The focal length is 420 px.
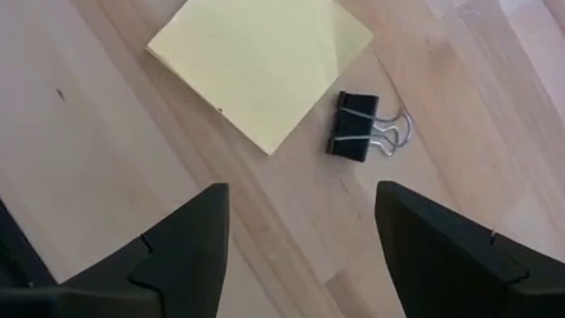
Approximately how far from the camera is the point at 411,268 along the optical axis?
0.295ft

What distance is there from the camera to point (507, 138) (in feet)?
0.80

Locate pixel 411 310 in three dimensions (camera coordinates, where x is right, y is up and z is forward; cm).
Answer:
(2.7, -3.2, 9.2)

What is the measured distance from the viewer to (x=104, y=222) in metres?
0.18

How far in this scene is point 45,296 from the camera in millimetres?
34

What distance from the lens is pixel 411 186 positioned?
0.23m

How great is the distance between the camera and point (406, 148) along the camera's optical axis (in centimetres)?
22.6

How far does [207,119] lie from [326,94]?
61 mm

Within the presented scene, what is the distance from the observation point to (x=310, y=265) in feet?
0.69

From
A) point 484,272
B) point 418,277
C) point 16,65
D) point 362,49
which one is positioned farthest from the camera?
point 362,49

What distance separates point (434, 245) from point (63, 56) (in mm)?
170

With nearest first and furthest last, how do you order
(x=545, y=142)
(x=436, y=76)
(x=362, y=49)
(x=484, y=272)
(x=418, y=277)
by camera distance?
(x=484, y=272)
(x=418, y=277)
(x=362, y=49)
(x=436, y=76)
(x=545, y=142)

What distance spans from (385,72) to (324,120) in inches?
1.71

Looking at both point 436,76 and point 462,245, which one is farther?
point 436,76

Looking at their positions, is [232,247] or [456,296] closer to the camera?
[456,296]

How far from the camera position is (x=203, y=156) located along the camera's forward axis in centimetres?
19.7

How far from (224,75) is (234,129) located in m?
0.03

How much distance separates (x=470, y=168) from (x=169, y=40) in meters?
0.17

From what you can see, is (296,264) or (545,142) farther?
(545,142)

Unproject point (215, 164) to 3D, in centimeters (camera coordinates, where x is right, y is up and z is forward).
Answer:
(-3.2, -0.2, 19.8)

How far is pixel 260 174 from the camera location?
0.20 meters

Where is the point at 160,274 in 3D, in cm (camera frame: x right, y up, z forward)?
(-1.8, -1.7, 6.2)

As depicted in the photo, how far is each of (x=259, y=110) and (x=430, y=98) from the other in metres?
0.10
